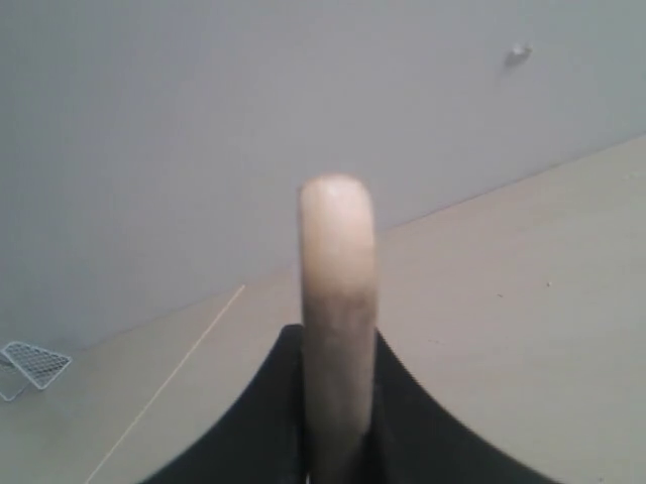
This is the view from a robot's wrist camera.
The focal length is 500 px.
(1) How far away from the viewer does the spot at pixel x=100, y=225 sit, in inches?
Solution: 35.3 inches
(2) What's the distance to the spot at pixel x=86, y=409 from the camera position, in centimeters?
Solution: 80.1 centimeters
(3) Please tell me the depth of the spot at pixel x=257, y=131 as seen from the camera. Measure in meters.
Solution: 0.647 meters
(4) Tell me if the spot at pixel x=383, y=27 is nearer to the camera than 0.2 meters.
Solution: no
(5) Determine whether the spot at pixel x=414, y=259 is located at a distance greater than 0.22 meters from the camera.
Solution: yes
